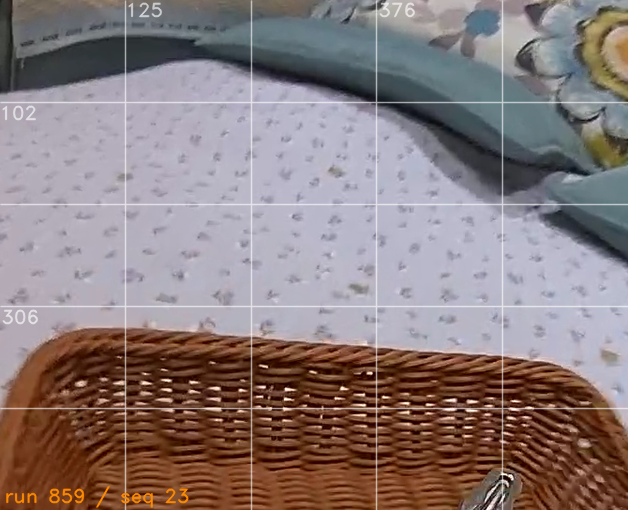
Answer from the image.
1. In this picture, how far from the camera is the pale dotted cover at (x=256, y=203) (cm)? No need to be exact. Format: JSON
{"result_cm": 55}
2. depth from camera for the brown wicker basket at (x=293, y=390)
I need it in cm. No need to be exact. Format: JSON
{"result_cm": 27}
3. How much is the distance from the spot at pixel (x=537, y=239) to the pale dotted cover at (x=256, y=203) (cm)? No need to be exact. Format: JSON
{"result_cm": 30}
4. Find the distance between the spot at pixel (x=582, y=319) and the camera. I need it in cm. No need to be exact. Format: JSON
{"result_cm": 48}
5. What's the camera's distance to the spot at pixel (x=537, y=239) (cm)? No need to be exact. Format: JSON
{"result_cm": 59}
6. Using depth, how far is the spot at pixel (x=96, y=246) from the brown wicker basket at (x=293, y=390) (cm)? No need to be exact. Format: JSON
{"result_cm": 24}
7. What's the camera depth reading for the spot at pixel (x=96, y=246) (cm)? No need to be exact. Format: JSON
{"result_cm": 43}
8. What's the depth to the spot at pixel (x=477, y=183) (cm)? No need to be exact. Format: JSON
{"result_cm": 68}
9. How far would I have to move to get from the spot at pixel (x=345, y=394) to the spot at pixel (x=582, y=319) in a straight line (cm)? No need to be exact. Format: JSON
{"result_cm": 31}
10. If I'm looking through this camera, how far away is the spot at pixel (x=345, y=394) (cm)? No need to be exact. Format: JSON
{"result_cm": 27}
